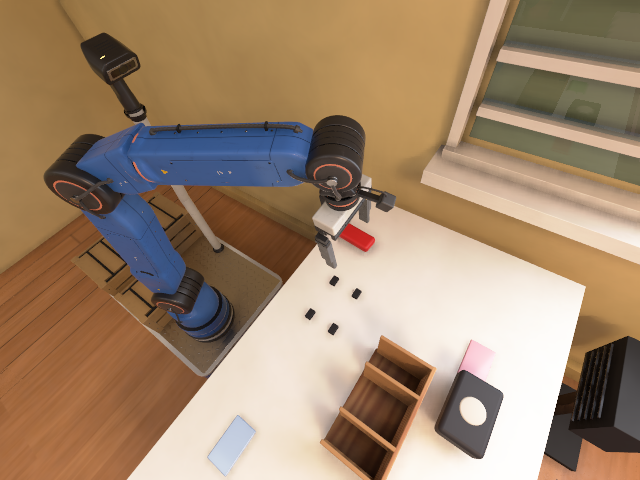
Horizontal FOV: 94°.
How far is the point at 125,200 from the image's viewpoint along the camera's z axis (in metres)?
0.65

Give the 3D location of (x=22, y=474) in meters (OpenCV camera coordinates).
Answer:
(-1.304, 1.028, 1.306)

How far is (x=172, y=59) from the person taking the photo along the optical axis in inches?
55.33

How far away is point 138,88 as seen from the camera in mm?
1840

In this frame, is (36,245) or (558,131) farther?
(36,245)

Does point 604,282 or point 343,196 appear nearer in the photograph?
point 343,196

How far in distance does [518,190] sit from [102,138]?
3.138ft

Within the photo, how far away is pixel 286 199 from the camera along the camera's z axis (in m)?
1.76

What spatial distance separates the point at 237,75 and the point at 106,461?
1.75 m

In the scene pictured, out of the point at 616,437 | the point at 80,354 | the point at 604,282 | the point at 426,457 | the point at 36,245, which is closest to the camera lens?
the point at 426,457

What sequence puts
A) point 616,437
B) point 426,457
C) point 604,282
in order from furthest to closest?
1. point 604,282
2. point 616,437
3. point 426,457

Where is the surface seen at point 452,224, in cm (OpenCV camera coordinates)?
(49.7, -5.8, 111.9)

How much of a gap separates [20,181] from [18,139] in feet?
0.84

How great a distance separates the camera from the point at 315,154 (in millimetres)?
410

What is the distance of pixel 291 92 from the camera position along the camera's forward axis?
43.77 inches

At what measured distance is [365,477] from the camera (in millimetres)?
515

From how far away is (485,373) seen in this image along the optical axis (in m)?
0.70

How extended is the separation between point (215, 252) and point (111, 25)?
4.114ft

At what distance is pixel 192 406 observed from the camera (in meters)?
0.72

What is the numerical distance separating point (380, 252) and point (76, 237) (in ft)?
7.23

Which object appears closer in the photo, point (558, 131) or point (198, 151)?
point (198, 151)

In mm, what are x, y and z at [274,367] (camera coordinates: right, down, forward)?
(-115, 323, 755)

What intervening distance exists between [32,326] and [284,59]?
2.02m
